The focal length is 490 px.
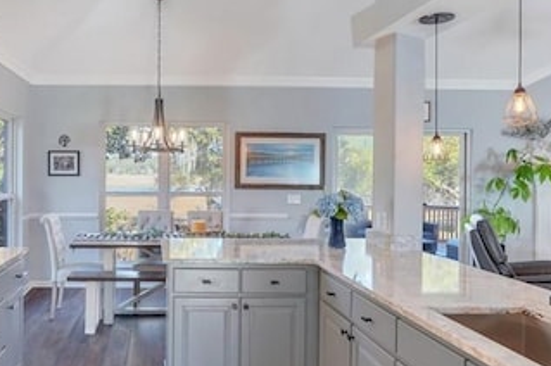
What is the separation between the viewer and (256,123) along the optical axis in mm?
6572

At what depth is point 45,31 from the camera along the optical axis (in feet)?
15.3

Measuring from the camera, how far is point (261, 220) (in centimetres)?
660

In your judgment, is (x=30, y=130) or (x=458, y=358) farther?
(x=30, y=130)

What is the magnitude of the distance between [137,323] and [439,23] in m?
3.63

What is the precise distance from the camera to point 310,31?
5.93m

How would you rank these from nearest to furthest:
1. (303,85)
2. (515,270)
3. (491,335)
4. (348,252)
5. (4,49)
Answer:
(491,335) < (348,252) < (4,49) < (515,270) < (303,85)

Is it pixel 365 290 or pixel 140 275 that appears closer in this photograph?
pixel 365 290

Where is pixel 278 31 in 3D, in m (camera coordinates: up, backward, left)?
(1.80, -5.86, 0.00)

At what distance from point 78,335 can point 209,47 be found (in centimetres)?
362

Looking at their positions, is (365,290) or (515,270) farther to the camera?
(515,270)

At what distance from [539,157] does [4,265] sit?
653 cm

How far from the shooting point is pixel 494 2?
3132mm

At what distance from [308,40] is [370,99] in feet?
4.29

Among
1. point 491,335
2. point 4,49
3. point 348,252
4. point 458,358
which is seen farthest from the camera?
point 4,49

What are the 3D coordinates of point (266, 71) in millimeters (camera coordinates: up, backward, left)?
(1464, -6466, 158)

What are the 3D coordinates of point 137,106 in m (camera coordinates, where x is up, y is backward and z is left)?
(1.01, -6.13, 1.82)

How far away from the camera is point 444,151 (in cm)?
732

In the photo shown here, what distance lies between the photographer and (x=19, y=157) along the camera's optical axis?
539 cm

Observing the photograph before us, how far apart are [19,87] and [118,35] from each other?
1.32 meters

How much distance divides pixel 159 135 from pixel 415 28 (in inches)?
99.0

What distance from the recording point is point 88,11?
16.2 ft

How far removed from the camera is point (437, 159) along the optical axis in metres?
7.28
